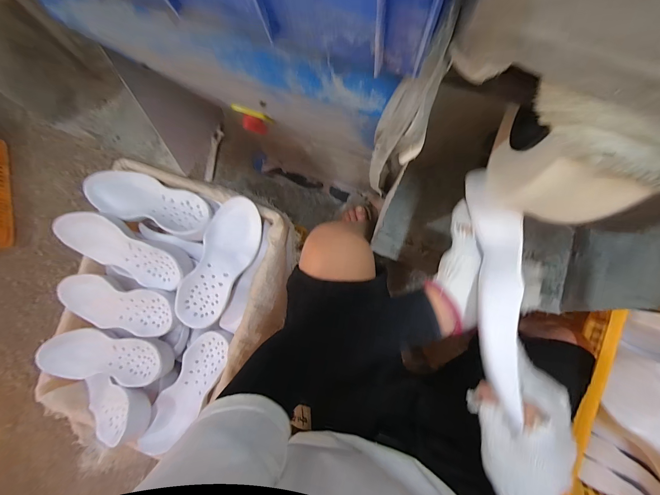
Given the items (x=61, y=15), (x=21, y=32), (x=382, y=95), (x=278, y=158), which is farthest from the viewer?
(x=278, y=158)

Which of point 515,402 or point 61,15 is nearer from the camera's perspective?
point 515,402

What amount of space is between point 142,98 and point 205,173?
658mm

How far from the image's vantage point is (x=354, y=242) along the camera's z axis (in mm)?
386

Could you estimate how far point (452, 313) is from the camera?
0.331m

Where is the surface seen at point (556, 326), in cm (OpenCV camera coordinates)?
(45.2, 15.7, 56.4)

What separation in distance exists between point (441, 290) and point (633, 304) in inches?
13.84

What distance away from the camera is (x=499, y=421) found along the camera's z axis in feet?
0.972

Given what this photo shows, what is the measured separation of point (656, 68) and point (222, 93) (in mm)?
558

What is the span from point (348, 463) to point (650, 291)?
48.7cm

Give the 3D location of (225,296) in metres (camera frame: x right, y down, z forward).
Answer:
(-0.244, 0.113, 0.656)

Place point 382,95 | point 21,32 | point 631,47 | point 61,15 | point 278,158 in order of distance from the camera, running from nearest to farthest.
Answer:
point 631,47
point 382,95
point 61,15
point 21,32
point 278,158

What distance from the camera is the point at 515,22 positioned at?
0.494 feet

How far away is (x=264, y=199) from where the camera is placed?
800mm

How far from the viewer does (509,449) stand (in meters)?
0.287

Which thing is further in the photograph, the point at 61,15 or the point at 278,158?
the point at 278,158

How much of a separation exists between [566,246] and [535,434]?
0.487 m

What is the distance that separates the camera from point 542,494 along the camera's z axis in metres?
0.271

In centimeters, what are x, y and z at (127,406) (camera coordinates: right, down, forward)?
(-45.8, 36.1, 64.0)

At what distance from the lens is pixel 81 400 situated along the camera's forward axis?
2.477 ft

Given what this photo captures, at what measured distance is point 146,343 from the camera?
2.276ft

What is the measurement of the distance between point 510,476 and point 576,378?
0.338 metres

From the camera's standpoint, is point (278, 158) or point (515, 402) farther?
point (278, 158)
